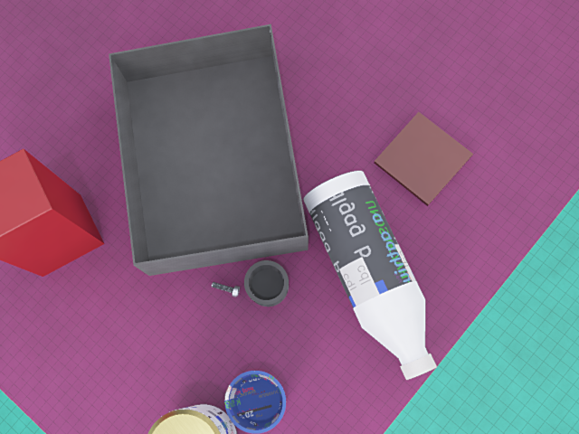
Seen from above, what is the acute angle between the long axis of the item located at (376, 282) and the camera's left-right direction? 66 degrees.
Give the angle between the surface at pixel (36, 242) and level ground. 90 degrees.
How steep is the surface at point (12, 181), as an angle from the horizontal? 0 degrees.
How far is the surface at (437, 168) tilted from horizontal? 0 degrees.
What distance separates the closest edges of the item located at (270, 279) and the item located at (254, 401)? 6.3 cm.
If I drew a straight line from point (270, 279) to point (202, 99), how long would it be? 20.8 cm.
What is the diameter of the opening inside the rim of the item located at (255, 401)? 5.0 cm.
